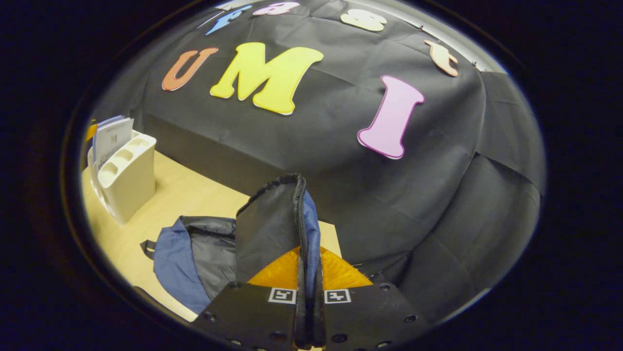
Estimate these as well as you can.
Question: Does the camera see the spot at (x=397, y=234) at a greater distance than the spot at (x=274, y=152)?
Answer: Yes.

Question: Can you tell how far the spot at (x=214, y=246) is from the camera?
Answer: Approximately 31.8 cm.

Question: distance camera the spot at (x=396, y=129)
Answer: Approximately 40.1 cm.

